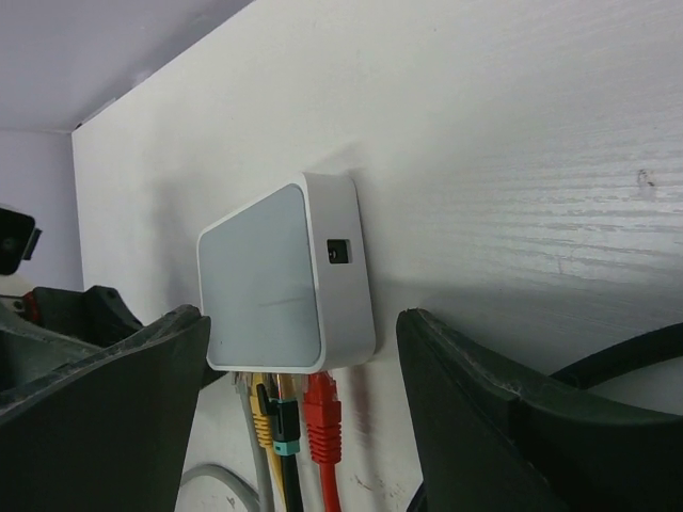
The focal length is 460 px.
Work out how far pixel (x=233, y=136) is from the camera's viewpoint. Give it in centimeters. 24.2 centimetres.
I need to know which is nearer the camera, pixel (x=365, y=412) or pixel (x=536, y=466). Pixel (x=536, y=466).
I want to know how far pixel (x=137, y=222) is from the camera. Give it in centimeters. 39.1 centimetres.
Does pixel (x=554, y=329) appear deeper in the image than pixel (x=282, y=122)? No.
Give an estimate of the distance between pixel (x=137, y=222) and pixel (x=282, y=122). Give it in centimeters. 24.3 centimetres.
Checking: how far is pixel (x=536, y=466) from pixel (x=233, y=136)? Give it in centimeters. 21.7 centimetres.
